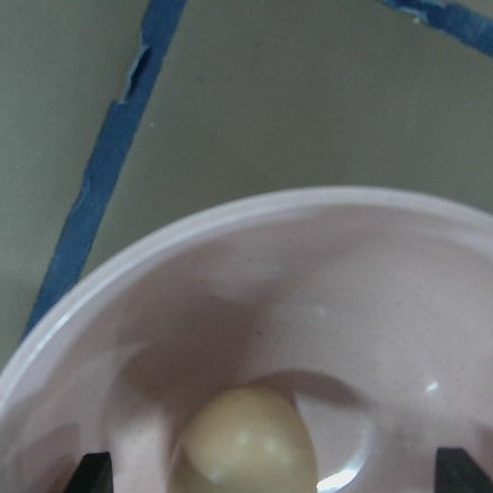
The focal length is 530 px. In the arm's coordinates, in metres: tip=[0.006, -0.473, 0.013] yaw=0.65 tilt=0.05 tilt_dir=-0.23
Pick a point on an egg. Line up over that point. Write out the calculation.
Egg: at (241, 490)
Where the gripper would land: (269, 463)
Error right in the picture ≈ -0.010 m
Error up in the picture ≈ -0.003 m
Picture right, in the arm's axes = (cos(yaw), sin(yaw)) = (cos(0.65), sin(0.65)) = (0.796, 0.605)
Picture up, in the arm's axes = (-sin(yaw), cos(yaw)) = (-0.605, 0.796)
Move = error right · picture right + error up · picture up = -0.010 · (0.796, 0.605) + (-0.003) · (-0.605, 0.796) = (-0.006, -0.008) m
New position = tip + move = (0.006, -0.473) + (-0.006, -0.008) = (0.000, -0.481) m
Distance to move = √((-0.006)² + (-0.008)²) = 0.010 m
Lined up to begin with (within 0.02 m)? 0.010 < 0.02, so yes
